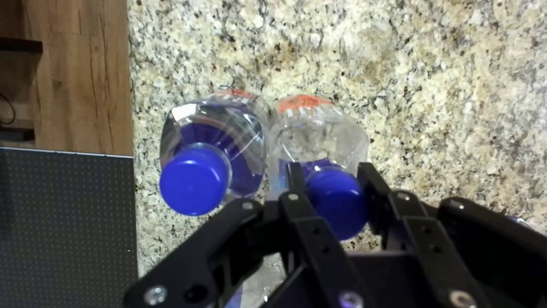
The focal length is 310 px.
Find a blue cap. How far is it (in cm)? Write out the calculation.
Location: (194, 179)
Endpoints: (160, 180), (228, 180)
Size in the image = 228 - 160 = 68 px
Real size ~ 3.0 cm
Depth = focal length * real size / size in the image = 310 * 3.0 / 68 = 13.7 cm
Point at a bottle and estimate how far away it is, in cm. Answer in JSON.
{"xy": [213, 144], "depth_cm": 16.2}
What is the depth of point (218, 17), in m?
0.289
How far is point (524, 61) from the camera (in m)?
0.301
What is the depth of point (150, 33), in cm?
29.2
